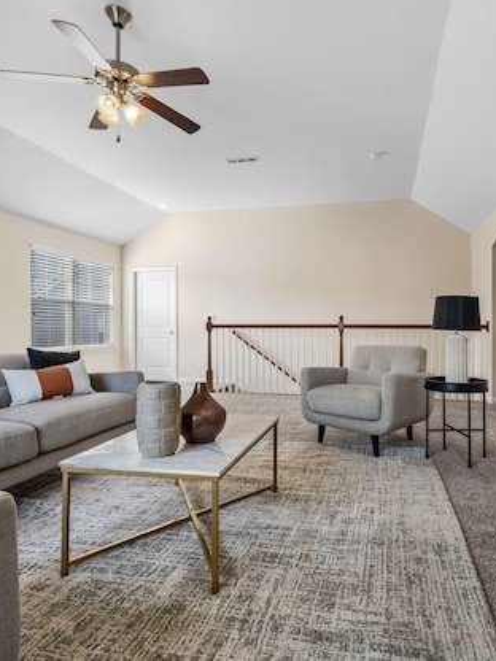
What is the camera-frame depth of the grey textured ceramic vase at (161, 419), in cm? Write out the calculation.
Opposite edges: (157, 381), (157, 458)
True span parallel to the image plane ≈ 33.8 cm
Apparent span = 458 - 381 = 77 px
Focal length ≈ 410 px
Depth = focal length × true span / apparent span = 410 × 33.8 / 77 = 180.0 cm
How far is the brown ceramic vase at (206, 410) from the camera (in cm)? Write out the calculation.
Opposite edges: (203, 382), (203, 444)
True span parallel to the image plane ≈ 29.8 cm
Apparent span = 444 - 382 = 62 px
Depth = focal length × true span / apparent span = 410 × 29.8 / 62 = 197.1 cm
